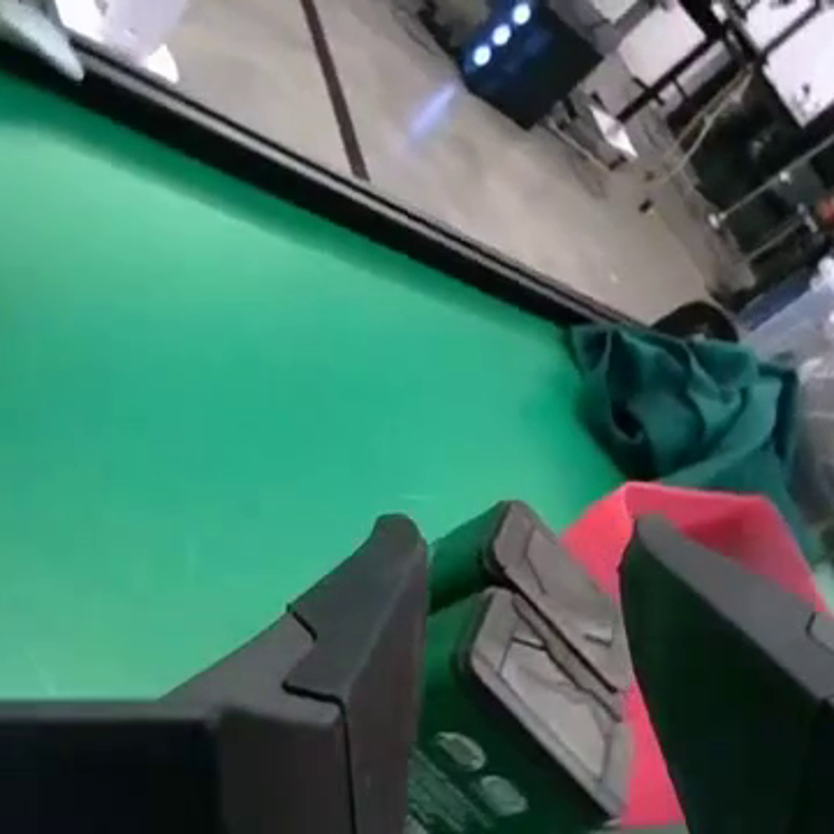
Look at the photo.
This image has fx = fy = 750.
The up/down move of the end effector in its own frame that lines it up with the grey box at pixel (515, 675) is 58 mm down.
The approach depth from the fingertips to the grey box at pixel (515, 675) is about 46 mm.
